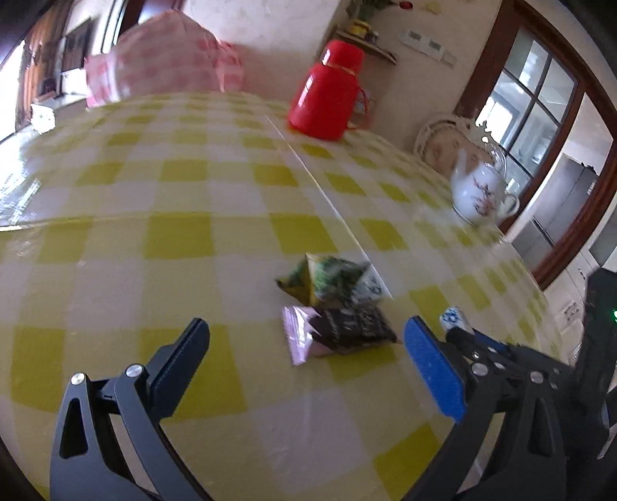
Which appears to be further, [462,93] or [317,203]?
[462,93]

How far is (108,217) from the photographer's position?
0.154 m

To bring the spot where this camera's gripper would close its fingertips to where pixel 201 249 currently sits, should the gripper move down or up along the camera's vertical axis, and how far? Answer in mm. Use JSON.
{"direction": "up", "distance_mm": 37}

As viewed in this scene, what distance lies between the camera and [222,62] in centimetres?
81.5

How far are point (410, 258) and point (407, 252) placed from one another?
0.011m

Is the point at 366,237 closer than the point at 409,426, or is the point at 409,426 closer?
the point at 409,426

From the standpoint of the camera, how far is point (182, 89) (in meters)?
0.693

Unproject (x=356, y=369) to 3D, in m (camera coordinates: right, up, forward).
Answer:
(0.033, -0.078, 0.144)

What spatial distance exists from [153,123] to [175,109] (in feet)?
0.394

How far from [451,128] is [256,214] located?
129.6 centimetres

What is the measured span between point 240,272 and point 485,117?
5.451 ft

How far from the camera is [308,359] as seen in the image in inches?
5.49

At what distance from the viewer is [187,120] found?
1.173ft

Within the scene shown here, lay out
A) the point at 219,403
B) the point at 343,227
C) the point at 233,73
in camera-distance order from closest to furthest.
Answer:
the point at 219,403 < the point at 343,227 < the point at 233,73

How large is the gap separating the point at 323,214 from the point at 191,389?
215 millimetres

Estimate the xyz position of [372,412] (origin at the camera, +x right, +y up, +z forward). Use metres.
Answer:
(0.042, -0.102, 0.123)

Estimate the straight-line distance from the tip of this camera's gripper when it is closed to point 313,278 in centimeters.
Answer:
2.9

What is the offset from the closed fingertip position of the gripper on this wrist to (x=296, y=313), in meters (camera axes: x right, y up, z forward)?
(-0.007, -0.003, 0.017)

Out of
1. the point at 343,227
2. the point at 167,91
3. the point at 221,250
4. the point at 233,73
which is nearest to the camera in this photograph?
the point at 221,250

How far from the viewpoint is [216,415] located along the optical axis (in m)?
0.097

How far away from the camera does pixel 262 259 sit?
18.7 cm

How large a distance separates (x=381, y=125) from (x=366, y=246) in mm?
1209

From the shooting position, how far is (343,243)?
237mm

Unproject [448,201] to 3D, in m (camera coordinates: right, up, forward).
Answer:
(0.353, 0.131, 0.513)

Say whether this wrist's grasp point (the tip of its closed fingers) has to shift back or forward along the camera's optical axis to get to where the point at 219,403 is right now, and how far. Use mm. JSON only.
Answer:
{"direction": "back", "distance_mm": 29}

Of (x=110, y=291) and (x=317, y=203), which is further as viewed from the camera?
(x=317, y=203)

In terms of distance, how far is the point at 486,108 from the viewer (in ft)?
3.090
